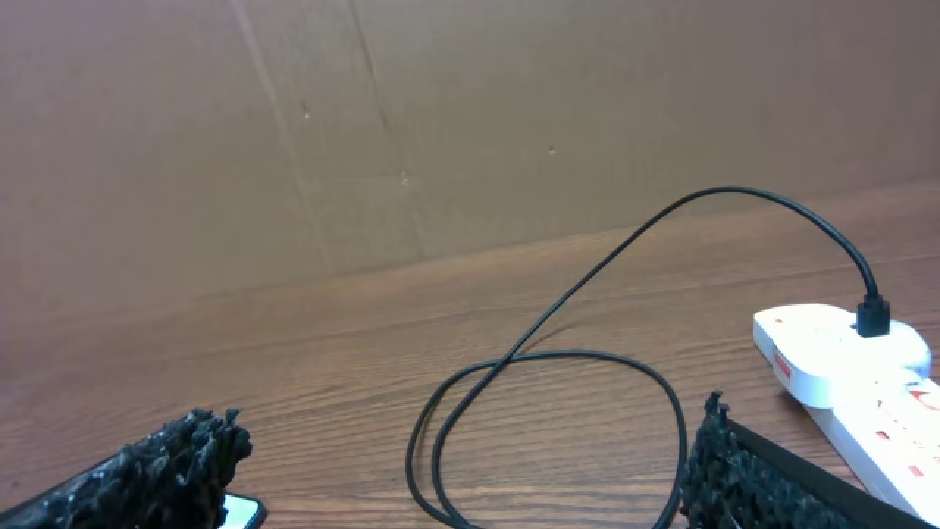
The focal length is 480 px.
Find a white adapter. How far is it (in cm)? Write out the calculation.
Pixel: (857, 376)
Endpoints: (828, 435), (930, 352)
Apparent span = √((930 - 828)² + (435 - 352)²) = 132 px
Actual span ≈ 6.8 cm
Depth = focal length × actual span / apparent span = 480 × 6.8 / 132 = 24.7 cm
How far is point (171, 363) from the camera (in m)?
0.571
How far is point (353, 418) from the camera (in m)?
0.400
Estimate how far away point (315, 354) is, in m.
0.506
